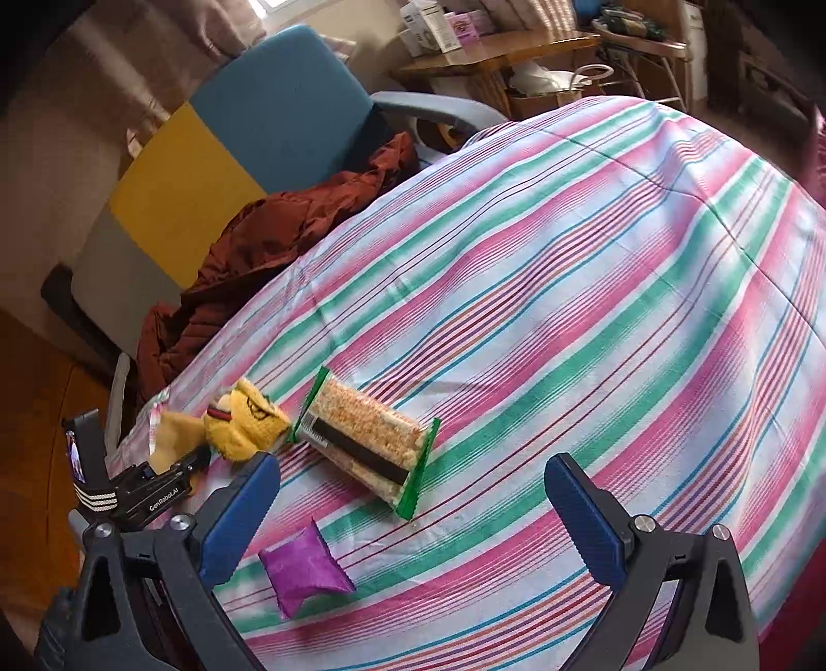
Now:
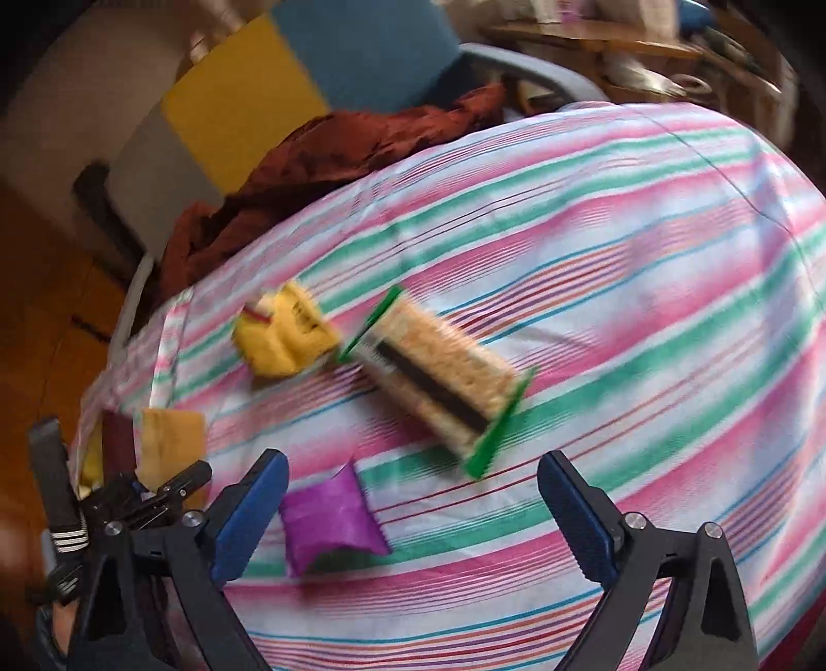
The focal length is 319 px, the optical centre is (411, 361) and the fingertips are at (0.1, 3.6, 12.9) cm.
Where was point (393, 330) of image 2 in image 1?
[323, 409]
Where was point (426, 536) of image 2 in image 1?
[382, 572]
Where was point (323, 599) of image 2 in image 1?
[316, 636]
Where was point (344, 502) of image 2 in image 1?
[311, 553]
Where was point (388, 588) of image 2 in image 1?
[363, 619]
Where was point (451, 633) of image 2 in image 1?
[422, 649]
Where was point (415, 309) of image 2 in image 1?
[339, 387]
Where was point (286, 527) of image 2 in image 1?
[272, 581]
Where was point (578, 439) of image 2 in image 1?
[490, 472]
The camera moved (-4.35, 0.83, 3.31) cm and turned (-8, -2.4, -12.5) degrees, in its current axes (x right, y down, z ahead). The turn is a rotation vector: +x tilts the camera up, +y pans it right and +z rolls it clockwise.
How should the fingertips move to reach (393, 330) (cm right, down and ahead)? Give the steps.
Same point in image 1: (323, 409)
Lens distortion: small
With the camera's turn undone = (323, 409) rotated by (8, 2.4, 12.5) degrees = (334, 346)
Parallax in x = 334 - 393 = -59 px
Pixels from centre = 334 - 411 = -77 px
Depth = (focal length × move right - pixels from centre × move ahead) / parallax = (319 × (-4.35) - (-77) × 3.31) / (-59) = (-1387.65 - (-254.87)) / (-59) = -1132.78 / (-59) = 19.2 cm
Right of the camera = (x - centre x) × depth / focal length = (393 - 411) × 19.2 / 319 = -1.1 cm
Down from the camera = (y - centre y) × depth / focal length = (330 - 361) × 19.2 / 319 = -1.9 cm
From the fingertips = (right, down, depth) - fingertips = (-1.1, -1.9, 19.2) - (0.1, 3.6, 12.9) = (-1.2, -5.5, 6.3) cm
Would closing now pinch that exact spot? no
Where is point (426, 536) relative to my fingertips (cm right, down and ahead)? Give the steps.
Same point in image 1: (382, 572)
Lens distortion: too large to triangulate
Depth ≈ 14.7 cm
Right of the camera ≈ 0.7 cm
Down from the camera ≈ 9.0 cm
From the fingertips = (right, down, depth) - fingertips = (0.7, 9.0, 14.7) - (0.1, 3.6, 12.9) = (0.6, 5.4, 1.8) cm
Would closing now pinch that exact spot? no
